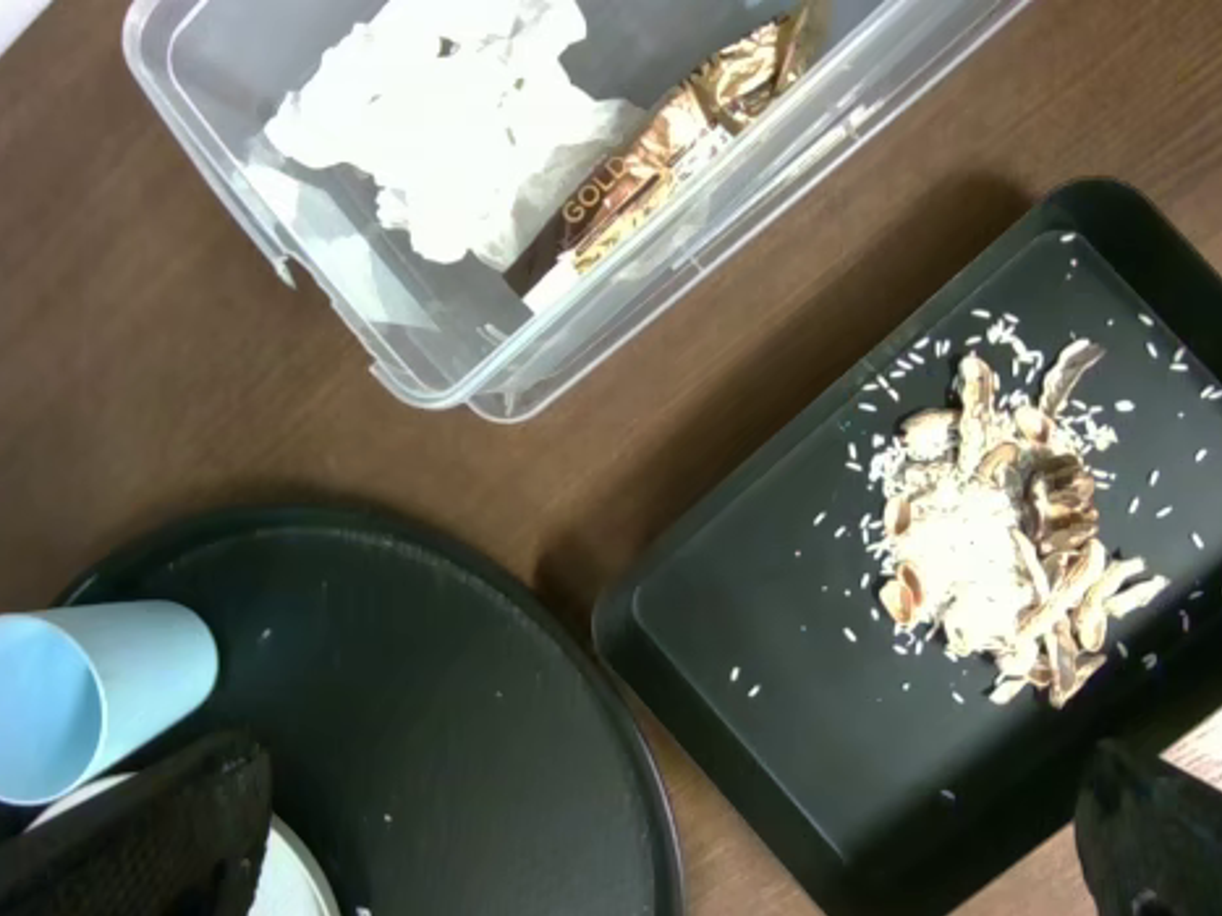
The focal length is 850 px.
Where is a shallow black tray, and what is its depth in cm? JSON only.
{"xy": [898, 783], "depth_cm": 36.8}
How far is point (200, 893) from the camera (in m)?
0.082
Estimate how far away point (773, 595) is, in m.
0.373
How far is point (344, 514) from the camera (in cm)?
39.4
